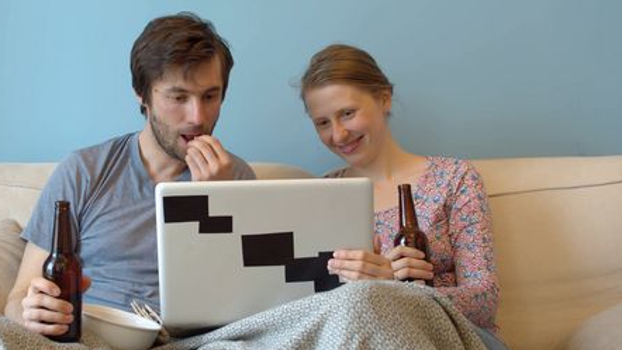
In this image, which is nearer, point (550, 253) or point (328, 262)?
point (328, 262)

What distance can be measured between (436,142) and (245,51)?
549mm

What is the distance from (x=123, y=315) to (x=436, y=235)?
0.66m

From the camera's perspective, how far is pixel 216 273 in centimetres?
136

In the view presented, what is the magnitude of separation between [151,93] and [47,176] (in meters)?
0.43

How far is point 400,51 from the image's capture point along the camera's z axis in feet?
7.42

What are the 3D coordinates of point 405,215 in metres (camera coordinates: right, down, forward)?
(0.16, 0.07, 1.51)

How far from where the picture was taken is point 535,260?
6.32 feet

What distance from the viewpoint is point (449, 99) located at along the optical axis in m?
2.27

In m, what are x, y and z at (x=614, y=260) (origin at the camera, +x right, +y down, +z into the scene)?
(0.65, 0.19, 1.91)

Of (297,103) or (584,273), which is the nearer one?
(584,273)

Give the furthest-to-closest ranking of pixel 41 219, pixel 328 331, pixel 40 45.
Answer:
pixel 40 45
pixel 41 219
pixel 328 331

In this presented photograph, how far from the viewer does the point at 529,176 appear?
6.55 ft

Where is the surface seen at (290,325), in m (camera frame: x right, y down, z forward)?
(-0.03, 0.22, 1.28)

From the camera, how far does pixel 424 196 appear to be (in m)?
1.83

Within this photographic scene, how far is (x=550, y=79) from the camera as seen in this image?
2.27 m

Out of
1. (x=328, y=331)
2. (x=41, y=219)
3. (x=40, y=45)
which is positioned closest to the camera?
(x=328, y=331)

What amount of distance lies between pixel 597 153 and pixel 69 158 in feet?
4.38

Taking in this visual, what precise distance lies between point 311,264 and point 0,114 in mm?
1222

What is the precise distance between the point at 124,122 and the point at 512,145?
101cm

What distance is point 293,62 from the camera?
2.25 meters

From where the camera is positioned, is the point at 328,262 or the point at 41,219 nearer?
the point at 328,262

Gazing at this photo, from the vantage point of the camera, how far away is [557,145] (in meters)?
2.28
